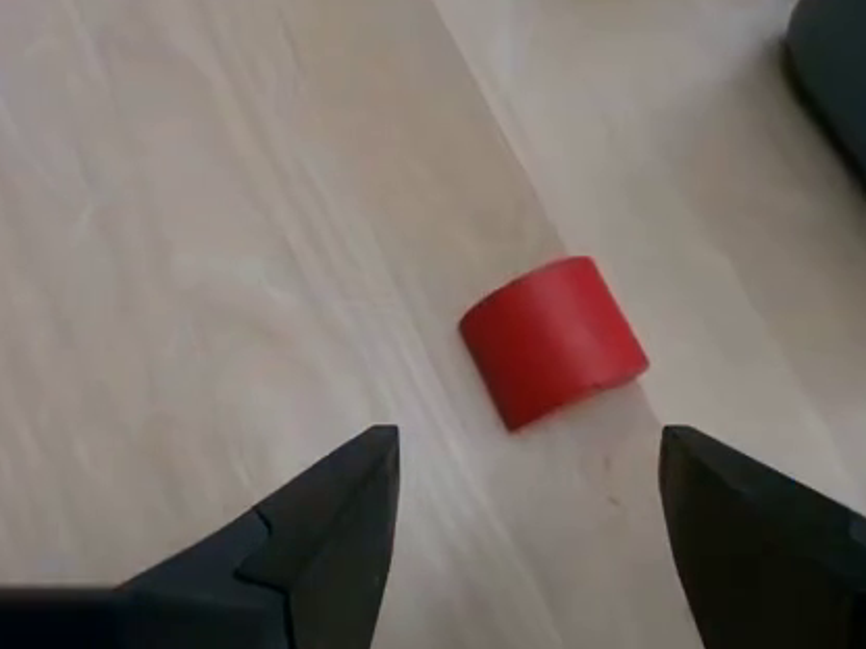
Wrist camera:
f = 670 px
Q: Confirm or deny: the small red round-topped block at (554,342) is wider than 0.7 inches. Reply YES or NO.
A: YES.
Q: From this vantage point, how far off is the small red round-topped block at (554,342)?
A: 0.146 metres.
